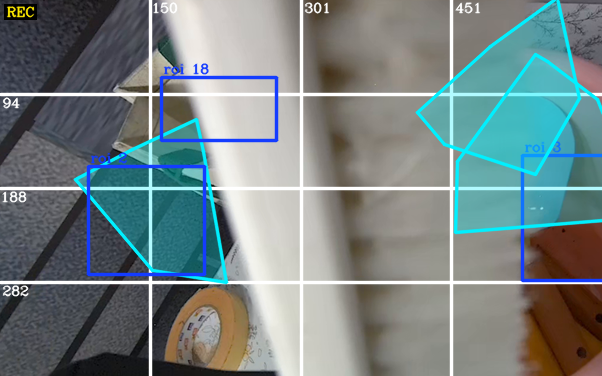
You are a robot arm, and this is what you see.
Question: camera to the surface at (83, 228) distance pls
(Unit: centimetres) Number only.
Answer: 54.4

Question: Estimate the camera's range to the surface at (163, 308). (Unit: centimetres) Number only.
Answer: 64.7

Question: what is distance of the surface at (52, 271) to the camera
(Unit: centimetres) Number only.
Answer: 53.7

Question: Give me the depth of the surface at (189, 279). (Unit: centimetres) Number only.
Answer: 65.8

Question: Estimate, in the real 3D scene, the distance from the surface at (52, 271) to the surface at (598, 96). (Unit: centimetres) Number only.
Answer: 58.9

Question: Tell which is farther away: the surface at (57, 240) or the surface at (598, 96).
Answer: surface at (57, 240)

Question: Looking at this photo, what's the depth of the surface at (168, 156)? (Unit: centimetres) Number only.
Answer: 40.3

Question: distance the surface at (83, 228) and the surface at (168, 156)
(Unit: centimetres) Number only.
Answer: 21.4

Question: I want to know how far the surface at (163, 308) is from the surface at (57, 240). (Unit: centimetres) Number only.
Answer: 18.3

